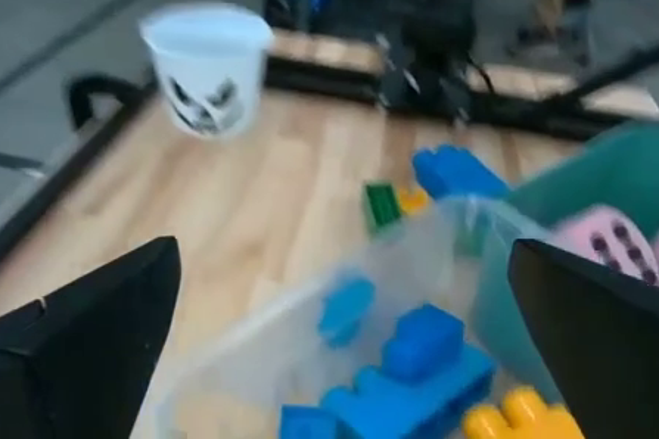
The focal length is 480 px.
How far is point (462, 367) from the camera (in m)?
0.336
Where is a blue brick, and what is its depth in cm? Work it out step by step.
Location: (450, 171)
Edges: (415, 172), (490, 170)
Span in the image = sqrt((490 - 415)^2 + (172 - 170)^2) = 75 px
Actual span: about 8.2 cm
Depth = focal length * actual span / span in the image = 480 * 8.2 / 75 = 52.5 cm
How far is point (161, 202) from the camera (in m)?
0.508
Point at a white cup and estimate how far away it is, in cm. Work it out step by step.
Location: (208, 39)
Edges: (206, 2), (206, 137)
Span in the image = 137 - 2 = 135 px
Actual span: about 17.6 cm
Depth = focal length * actual span / span in the image = 480 * 17.6 / 135 = 62.6 cm
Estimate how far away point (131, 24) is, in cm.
277.9
